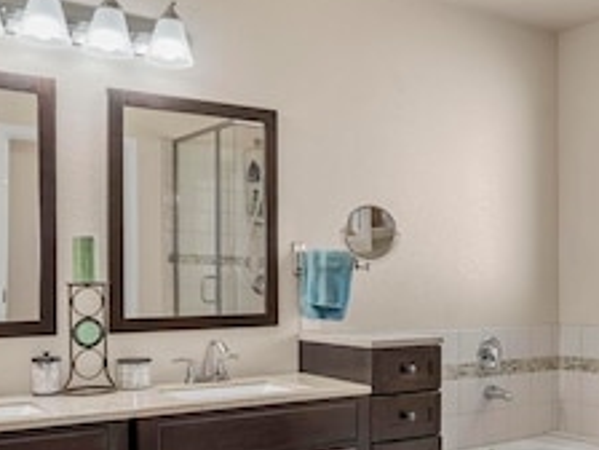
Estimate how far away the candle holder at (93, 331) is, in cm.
268.0
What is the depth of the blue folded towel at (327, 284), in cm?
314.1
